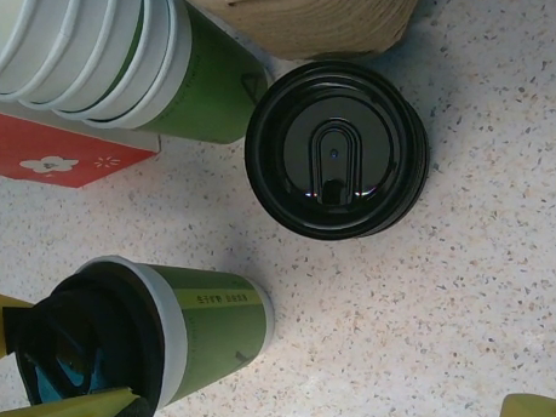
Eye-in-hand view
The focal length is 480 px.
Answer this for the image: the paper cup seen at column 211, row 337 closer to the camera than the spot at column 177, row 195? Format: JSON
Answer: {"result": true}
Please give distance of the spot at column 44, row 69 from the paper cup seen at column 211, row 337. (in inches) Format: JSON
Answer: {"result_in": 6}
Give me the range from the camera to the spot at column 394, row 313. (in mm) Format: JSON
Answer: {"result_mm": 272}
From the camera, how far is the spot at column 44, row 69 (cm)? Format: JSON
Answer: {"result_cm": 20}
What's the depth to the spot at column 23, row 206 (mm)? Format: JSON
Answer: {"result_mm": 495}
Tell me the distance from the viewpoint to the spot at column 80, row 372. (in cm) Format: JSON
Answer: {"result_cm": 22}
